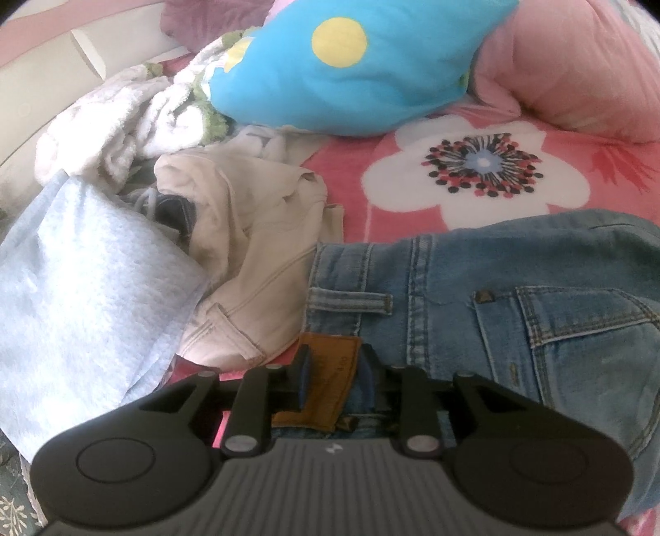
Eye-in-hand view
distance from camera to the surface at (185, 223)? Measure in mm. Format: JSON
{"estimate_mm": 189}

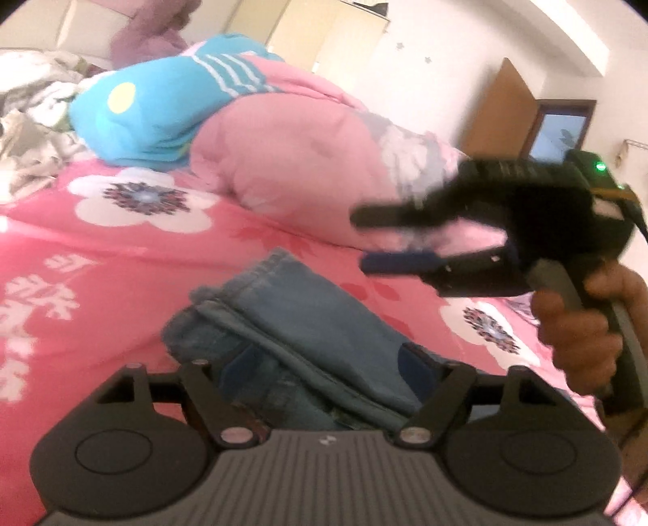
distance from camera to the surface at (90, 363)? Measure in mm. Format: JSON
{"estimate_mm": 139}

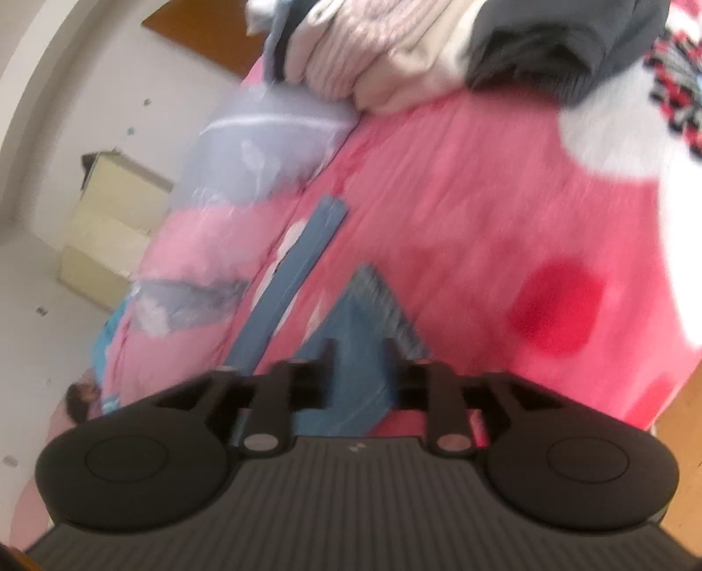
distance from camera to the surface at (154, 61)? Measure in mm. Format: JSON
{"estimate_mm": 1859}

